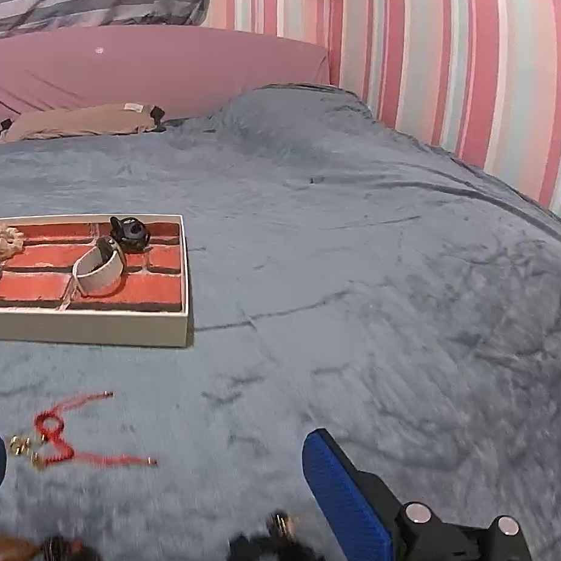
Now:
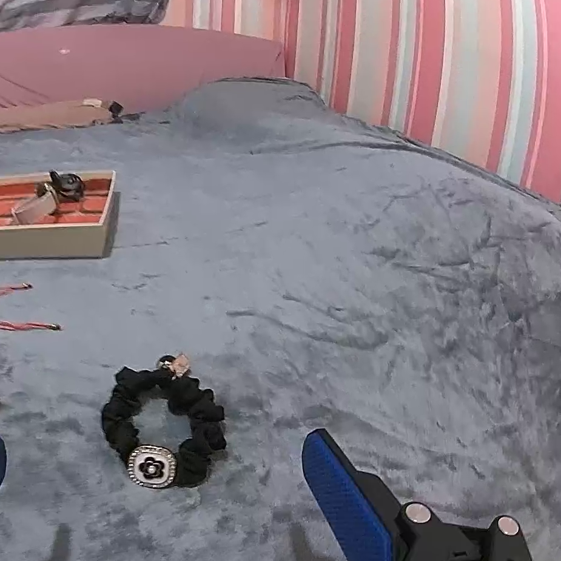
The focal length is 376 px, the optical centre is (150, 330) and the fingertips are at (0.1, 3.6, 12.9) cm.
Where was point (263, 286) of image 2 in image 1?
[359, 396]
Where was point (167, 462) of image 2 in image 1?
out of view
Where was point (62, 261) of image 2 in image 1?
[141, 350]
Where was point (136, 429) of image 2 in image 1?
out of view
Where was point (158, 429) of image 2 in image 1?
out of view
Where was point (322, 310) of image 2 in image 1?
[413, 424]
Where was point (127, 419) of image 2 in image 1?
out of view
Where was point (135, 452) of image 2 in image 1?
out of view
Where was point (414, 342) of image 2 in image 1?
[489, 455]
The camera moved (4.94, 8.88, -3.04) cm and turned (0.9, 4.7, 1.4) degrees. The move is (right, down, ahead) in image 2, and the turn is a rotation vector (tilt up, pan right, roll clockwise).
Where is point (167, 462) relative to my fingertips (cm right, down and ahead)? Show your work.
In image 1: out of view, so can't triangulate
Depth by eye ≈ 16.6 cm
Right of the camera ≈ 0.8 cm
Down from the camera ≈ 6.1 cm
From the fingertips = (right, down, depth) - fingertips = (0.8, 6.1, 16.6) - (0.1, 3.6, 12.9) = (0.7, 2.5, 3.7) cm
Between the fingers? no
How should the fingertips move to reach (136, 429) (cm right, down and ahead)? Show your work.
In image 1: out of view, so can't triangulate
Depth by eye ≈ 18.3 cm
Right of the camera = (x - centre x) × depth / focal length = (136 - 150) × 18.3 / 376 = -0.7 cm
Down from the camera = (y - centre y) × depth / focal length = (429 - 330) × 18.3 / 376 = 4.8 cm
From the fingertips = (right, down, depth) - fingertips = (-0.7, 4.8, 18.3) - (0.1, 3.6, 12.9) = (-0.8, 1.2, 5.4) cm
Between the fingers? no
